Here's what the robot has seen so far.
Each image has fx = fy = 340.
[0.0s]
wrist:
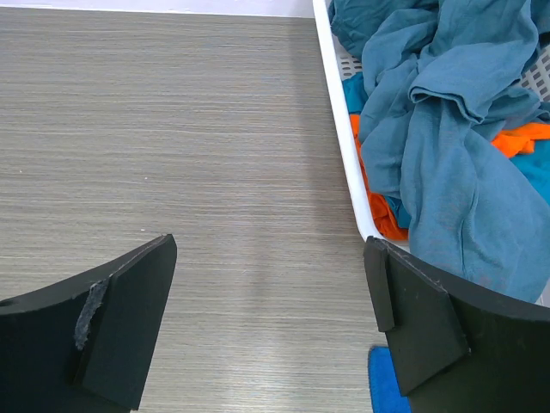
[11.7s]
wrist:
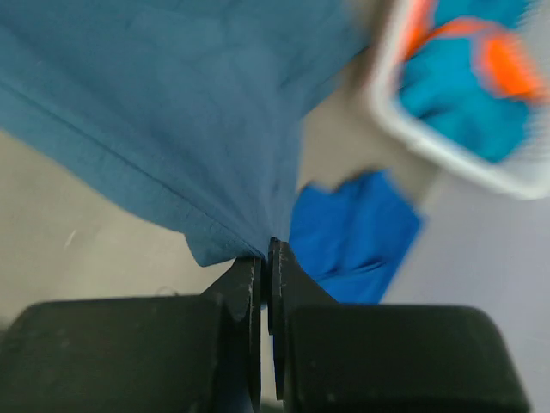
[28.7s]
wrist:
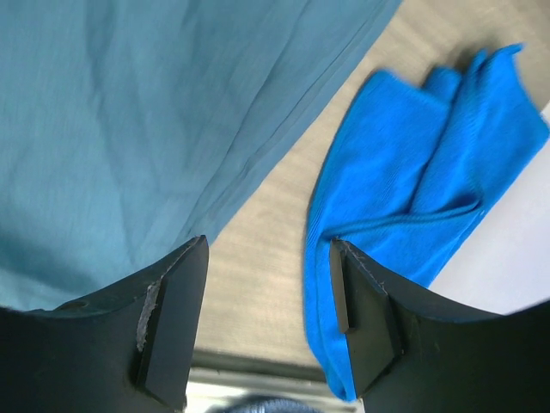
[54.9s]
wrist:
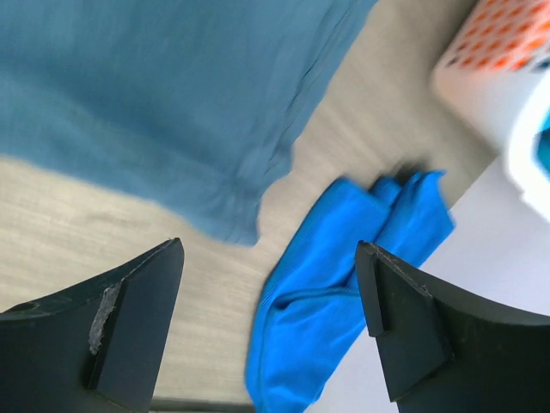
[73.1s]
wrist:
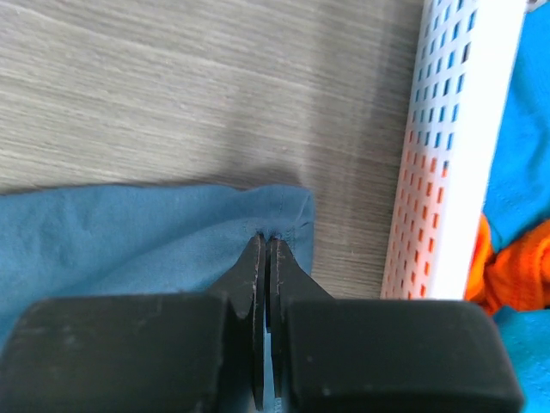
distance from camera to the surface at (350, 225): 21.4 centimetres
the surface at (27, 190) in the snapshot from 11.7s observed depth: 30.4 centimetres
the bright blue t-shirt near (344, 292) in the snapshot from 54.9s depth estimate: 31.2 centimetres
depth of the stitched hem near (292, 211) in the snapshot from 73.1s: 18.9 centimetres
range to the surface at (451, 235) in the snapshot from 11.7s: 45.5 centimetres
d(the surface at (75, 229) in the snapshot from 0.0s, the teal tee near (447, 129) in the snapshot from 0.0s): 38.9 centimetres
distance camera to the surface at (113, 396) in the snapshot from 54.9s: 8.7 centimetres
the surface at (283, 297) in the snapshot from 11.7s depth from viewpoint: 8.2 centimetres
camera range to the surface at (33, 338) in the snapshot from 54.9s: 5.8 centimetres
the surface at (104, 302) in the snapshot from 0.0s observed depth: 9.0 centimetres
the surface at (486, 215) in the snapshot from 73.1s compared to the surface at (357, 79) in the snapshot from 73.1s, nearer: the surface at (486, 215) in the snapshot from 73.1s
